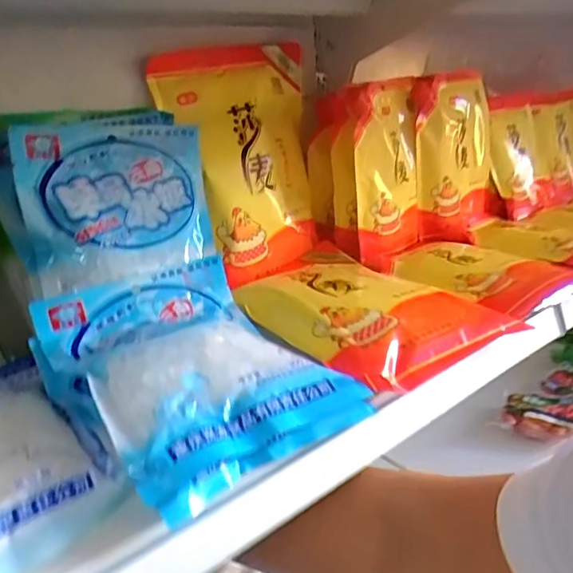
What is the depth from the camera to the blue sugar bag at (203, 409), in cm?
37.2
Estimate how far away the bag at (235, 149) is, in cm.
59.2
